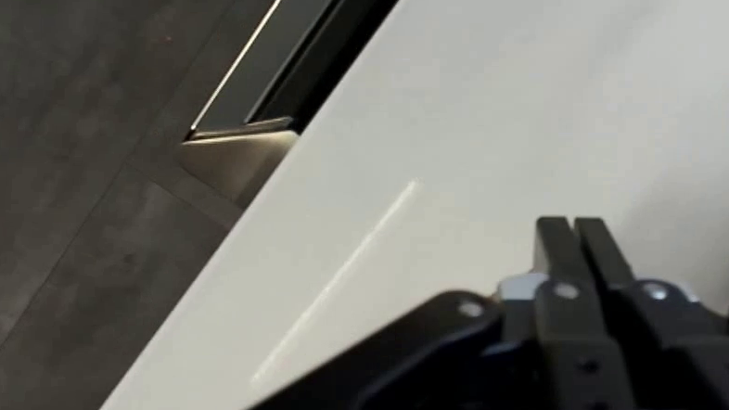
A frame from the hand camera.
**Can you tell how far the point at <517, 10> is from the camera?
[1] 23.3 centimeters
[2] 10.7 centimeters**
1

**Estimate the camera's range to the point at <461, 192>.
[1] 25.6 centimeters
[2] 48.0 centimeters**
1

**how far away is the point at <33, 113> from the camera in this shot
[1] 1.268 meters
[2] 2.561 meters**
1

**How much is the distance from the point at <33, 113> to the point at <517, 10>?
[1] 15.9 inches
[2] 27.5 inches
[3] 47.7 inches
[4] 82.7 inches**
3

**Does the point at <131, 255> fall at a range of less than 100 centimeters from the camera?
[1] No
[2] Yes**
1

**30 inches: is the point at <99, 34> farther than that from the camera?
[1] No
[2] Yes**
2

